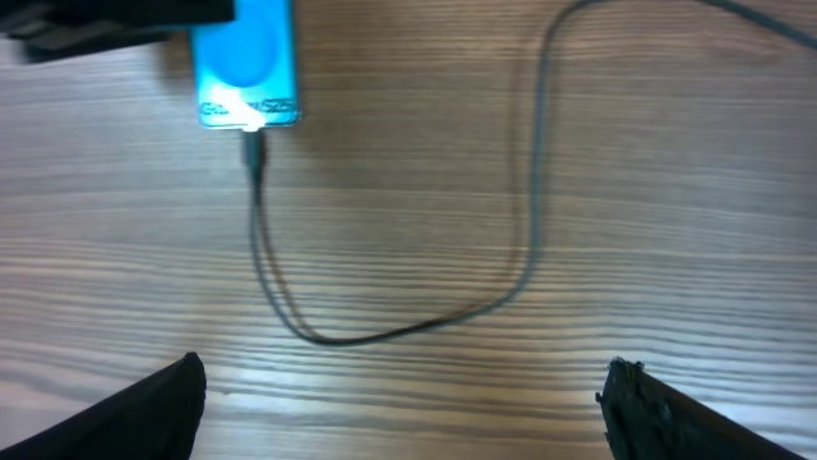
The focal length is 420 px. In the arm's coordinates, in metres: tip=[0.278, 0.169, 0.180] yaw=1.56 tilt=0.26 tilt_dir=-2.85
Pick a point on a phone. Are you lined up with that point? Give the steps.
Phone: at (245, 68)
Where the gripper would land: (427, 229)
Gap right in the image ≈ -0.120 m
Gap up in the image ≈ 0.105 m
Image right, in the arm's axes = (cos(yaw), sin(yaw)) = (cos(1.56), sin(1.56)) = (0.011, 1.000)
Image up, in the arm's axes = (-sin(yaw), cos(yaw)) = (-1.000, 0.011)
Move = gap right * image right + gap up * image up = -0.120 * (0.011, 1.000) + 0.105 * (-1.000, 0.011) = (-0.106, -0.119) m
Goal = tip + move = (0.278, 0.169) + (-0.106, -0.119) = (0.172, 0.050) m
Length of the move = sqrt((-0.106)^2 + (-0.119)^2) = 0.159 m
Lined up (within 0.02 m)? 0.159 >= 0.02, so no
